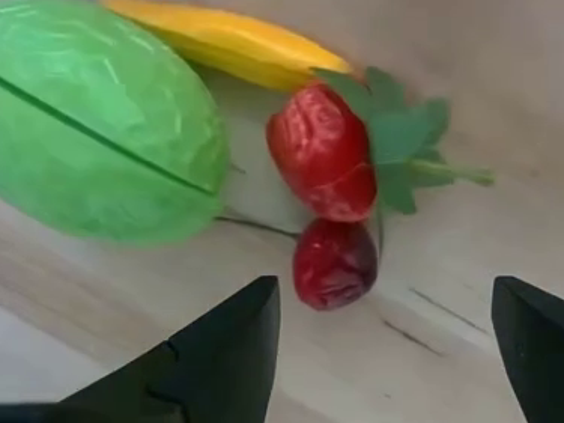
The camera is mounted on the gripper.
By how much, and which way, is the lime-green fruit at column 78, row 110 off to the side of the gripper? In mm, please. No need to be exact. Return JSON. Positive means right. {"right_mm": -62}
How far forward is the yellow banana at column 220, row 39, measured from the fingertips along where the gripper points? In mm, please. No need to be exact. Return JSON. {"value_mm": 26}
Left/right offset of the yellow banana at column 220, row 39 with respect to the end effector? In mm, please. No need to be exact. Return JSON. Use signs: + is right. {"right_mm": -42}
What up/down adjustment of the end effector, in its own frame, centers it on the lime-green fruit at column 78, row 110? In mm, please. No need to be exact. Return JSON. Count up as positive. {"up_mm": 42}
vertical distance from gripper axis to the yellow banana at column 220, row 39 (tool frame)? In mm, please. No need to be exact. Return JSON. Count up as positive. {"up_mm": 54}
